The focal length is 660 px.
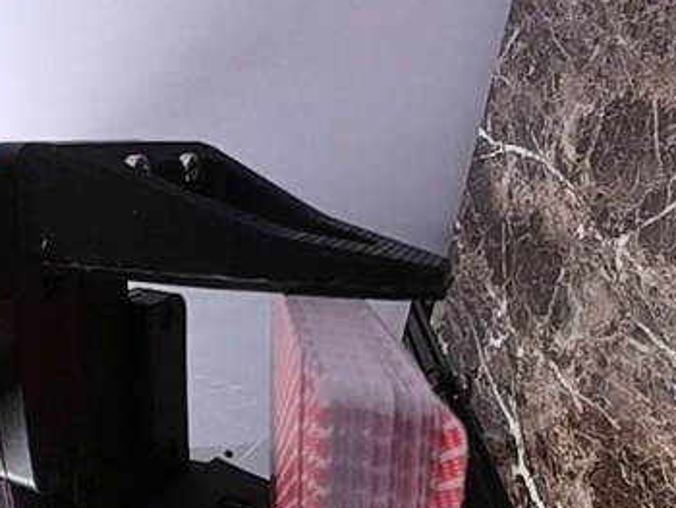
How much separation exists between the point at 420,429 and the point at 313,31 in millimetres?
489

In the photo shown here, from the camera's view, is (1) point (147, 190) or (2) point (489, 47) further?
(2) point (489, 47)

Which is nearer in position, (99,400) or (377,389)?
(377,389)

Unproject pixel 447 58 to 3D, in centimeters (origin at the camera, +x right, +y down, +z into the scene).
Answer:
(8.9, -16.6, 53.9)

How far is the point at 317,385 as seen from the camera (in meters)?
0.077

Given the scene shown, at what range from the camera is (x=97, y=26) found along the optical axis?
0.493m

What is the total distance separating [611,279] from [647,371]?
0.060 metres

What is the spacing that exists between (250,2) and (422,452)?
489mm

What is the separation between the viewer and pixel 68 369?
5.16 inches

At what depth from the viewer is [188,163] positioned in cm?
14.4

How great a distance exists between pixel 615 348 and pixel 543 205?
123 mm

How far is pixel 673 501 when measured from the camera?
0.869 feet

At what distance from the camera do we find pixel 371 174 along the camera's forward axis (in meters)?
0.582

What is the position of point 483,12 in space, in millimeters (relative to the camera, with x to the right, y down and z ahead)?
(118, -204, 523)

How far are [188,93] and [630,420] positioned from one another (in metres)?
0.414

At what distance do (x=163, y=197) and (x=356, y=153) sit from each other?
0.468 m

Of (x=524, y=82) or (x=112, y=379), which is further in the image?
(x=524, y=82)

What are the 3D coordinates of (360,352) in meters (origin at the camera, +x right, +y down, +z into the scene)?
(0.003, 0.013, 0.088)

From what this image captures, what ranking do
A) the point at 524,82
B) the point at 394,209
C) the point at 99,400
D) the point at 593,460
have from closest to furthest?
the point at 99,400, the point at 593,460, the point at 524,82, the point at 394,209

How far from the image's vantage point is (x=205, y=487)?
0.562 feet

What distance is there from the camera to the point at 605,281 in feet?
1.120

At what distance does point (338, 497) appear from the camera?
0.244 ft

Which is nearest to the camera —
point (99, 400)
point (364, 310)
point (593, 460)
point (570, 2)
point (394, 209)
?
point (364, 310)
